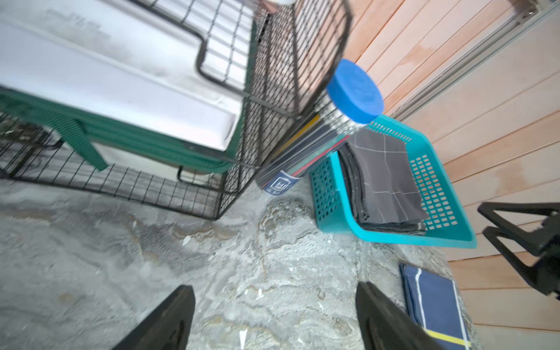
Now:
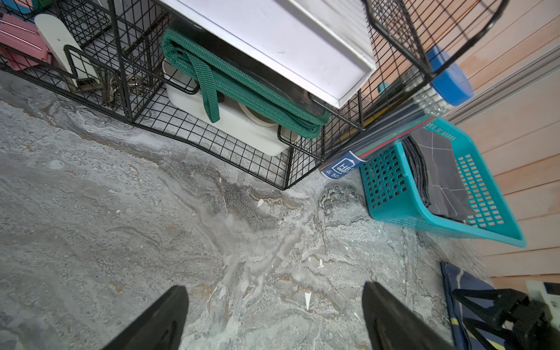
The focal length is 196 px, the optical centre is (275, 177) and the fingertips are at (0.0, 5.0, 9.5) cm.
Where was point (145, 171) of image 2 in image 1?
[31, 233]
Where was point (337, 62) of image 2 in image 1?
[200, 108]
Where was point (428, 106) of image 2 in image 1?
[338, 127]
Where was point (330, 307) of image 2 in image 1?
[269, 340]
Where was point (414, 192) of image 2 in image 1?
[345, 208]
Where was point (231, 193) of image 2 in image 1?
[148, 237]
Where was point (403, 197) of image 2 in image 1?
[339, 211]
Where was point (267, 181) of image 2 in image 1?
[193, 214]
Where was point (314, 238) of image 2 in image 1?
[252, 266]
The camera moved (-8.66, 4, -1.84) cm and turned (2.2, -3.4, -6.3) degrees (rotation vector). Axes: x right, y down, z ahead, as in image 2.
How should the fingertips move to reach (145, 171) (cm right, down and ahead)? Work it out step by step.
In image 1: (31, 233)
Lens distortion: small
Corrected for the turn = (31, 233) rotated by (-2.2, 3.4, 6.3) degrees = (52, 212)
Parallax in x = 52 - 145 = -93 px
Pixels from centre = 52 - 275 = -223 px
Depth = (focal length × move right - pixels from centre × move ahead) / parallax = (196 × (-8.66) - (-223) × (-1.84)) / (-93) = (-1697.36 - 410.32) / (-93) = -2107.68 / (-93) = 22.7 cm
Right of the camera = (x - centre x) × depth / focal length = (145 - 275) × 22.7 / 196 = -15.1 cm
Down from the camera = (y - centre y) × depth / focal length = (171 - 177) × 22.7 / 196 = -0.7 cm
Offset = (right, down, depth) - fingertips = (-15.1, -0.7, 22.7) - (0.0, 5.0, 9.5) = (-15.1, -5.7, 13.2) cm
Is that point where the fingertips would close? no
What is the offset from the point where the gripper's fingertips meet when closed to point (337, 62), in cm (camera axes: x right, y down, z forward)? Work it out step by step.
In image 1: (200, 108)
Lens distortion: small
Corrected for the turn = (200, 108) rotated by (-2.2, 3.4, 6.3) degrees = (221, 111)
Parallax in x = 221 - 337 = -116 px
Pixels from centre = 221 - 275 = -54 px
Depth = (focal length × move right - pixels from centre × move ahead) / parallax = (196 × (-8.66) - (-54) × (-1.84)) / (-116) = (-1697.36 - 99.36) / (-116) = -1796.72 / (-116) = 15.5 cm
Right of the camera ≈ 4.8 cm
Down from the camera ≈ -8.5 cm
Offset = (right, down, depth) - fingertips = (4.8, -8.5, 15.5) - (0.0, 5.0, 9.5) = (4.8, -13.5, 6.0) cm
Is that point where the fingertips would close? no
